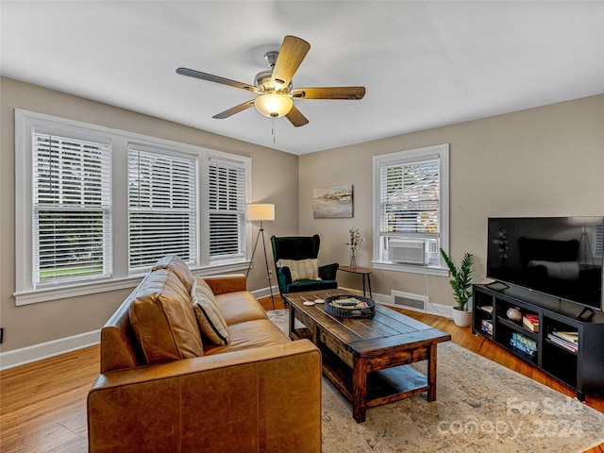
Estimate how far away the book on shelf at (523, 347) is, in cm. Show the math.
Edges: (510, 339), (537, 351)
Actual span: about 27.5 cm
Span in pixels = sqrt((537 - 510)^2 + (351 - 339)^2) = 30 px
Focal length: about 290 px
Depth = focal length * actual span / span in pixels = 290 * 27.5 / 30 = 265.8 cm
